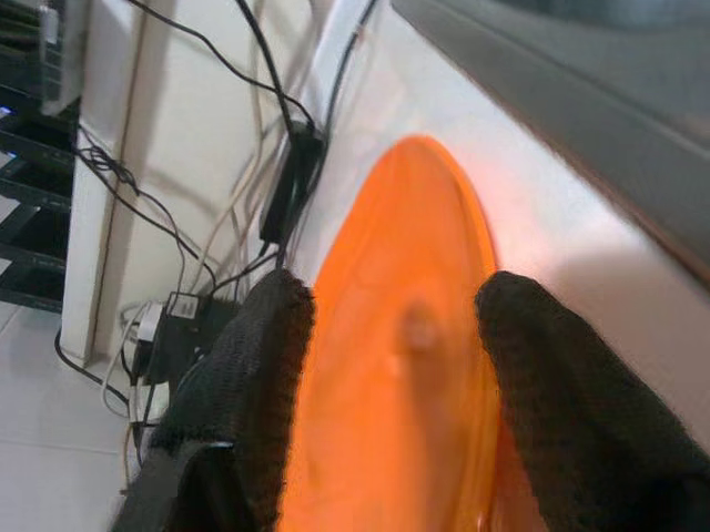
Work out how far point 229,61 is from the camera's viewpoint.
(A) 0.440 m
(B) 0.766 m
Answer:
(A) 0.440 m
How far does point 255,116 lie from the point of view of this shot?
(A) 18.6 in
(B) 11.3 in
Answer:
(A) 18.6 in
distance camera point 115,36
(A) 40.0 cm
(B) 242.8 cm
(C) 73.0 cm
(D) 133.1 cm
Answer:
(A) 40.0 cm
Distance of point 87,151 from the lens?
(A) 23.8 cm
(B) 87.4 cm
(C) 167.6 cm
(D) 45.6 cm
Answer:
(D) 45.6 cm
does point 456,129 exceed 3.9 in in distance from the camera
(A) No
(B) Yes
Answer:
(B) Yes
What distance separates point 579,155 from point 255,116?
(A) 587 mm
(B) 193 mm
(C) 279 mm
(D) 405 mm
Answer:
(D) 405 mm
